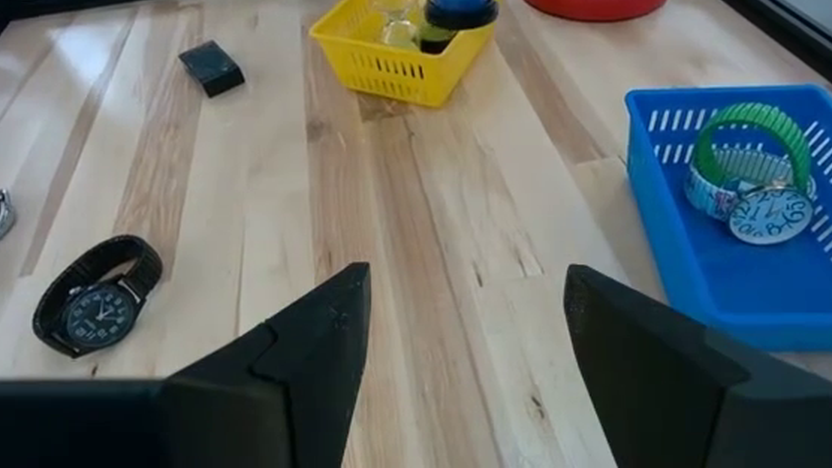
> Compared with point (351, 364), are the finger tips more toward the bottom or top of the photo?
Top
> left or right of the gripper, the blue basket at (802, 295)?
Right
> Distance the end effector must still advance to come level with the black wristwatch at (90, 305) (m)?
0.121 m
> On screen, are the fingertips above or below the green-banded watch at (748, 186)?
Below
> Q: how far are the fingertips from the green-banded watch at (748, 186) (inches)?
9.6 in
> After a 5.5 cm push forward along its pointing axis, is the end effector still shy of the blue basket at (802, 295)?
Yes
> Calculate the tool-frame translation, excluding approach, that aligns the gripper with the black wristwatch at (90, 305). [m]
Left: 0.185 m, down: 0.083 m
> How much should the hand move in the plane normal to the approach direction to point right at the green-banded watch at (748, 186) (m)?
Right: 0.175 m, down: 0.032 m
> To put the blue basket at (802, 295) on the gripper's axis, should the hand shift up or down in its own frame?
Down
